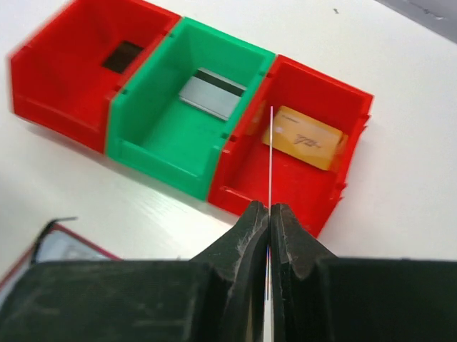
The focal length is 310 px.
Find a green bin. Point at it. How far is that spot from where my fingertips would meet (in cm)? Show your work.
Where the fingertips would meet: at (268, 207), depth ≈ 14.9 cm
Green bin: at (168, 138), depth ≈ 37.5 cm
Forward = object depth - fingertip depth = 37.5 - 14.9 = 22.6 cm
Right of the fingertips ≈ -12.6 cm
Down from the fingertips ≈ -5.6 cm
Distance = √(forward² + right² + down²) = √(22.6² + (-12.6)² + (-5.6)²) = 26.5 cm
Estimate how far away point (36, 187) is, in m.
0.34
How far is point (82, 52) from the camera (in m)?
0.38
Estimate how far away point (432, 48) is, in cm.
49.6
